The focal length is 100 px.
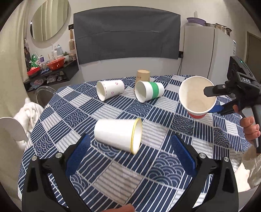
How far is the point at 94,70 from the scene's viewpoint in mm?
1014

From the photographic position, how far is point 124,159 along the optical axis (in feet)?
0.631

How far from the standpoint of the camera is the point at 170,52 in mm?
997

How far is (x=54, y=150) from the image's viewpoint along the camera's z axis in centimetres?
19.1

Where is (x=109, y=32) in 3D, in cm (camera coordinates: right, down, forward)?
(-20.0, -72.8, 78.8)

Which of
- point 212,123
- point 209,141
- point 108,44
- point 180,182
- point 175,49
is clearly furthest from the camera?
point 175,49

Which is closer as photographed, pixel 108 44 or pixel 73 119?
pixel 73 119

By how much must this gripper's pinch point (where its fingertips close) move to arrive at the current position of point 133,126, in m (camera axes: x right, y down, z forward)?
(0.006, 0.000, 0.042)

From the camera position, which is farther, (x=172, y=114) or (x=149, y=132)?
(x=172, y=114)

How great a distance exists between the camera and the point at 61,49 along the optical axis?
758 millimetres

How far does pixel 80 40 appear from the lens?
0.774 meters

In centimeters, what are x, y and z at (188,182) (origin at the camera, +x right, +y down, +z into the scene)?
(12.1, 15.7, 13.4)

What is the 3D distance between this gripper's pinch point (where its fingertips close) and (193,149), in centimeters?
8.2

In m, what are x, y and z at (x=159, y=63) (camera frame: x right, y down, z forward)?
(0.355, -0.500, 1.073)

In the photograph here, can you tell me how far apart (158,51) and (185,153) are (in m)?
1.151

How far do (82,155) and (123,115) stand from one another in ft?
0.714

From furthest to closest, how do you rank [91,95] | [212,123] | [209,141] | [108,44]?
[108,44] > [91,95] > [212,123] > [209,141]

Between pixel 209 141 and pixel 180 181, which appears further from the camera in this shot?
pixel 209 141

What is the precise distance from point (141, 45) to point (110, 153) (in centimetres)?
104.7

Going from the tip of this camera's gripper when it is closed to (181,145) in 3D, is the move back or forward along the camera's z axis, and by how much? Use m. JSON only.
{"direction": "back", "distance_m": 0.047}

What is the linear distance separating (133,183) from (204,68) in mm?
1072

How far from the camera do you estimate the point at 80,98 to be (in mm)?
383

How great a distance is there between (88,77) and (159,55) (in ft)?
2.807

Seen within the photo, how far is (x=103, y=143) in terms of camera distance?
225 millimetres

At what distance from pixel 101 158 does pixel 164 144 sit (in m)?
0.151

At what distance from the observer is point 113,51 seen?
3.019ft

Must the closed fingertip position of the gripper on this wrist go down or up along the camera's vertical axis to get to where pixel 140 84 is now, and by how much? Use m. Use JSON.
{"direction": "up", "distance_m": 0.108}
